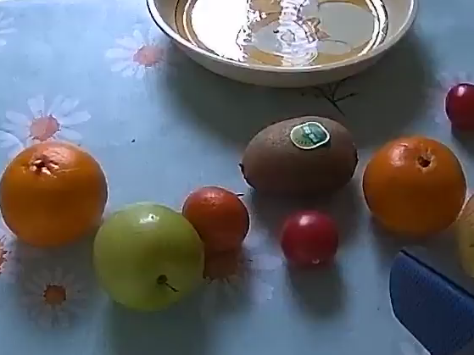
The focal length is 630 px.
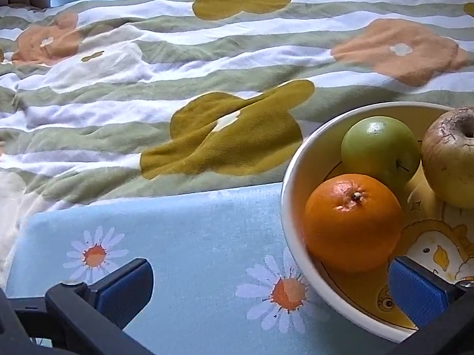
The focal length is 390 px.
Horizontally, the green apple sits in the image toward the right.
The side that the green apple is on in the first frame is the left.
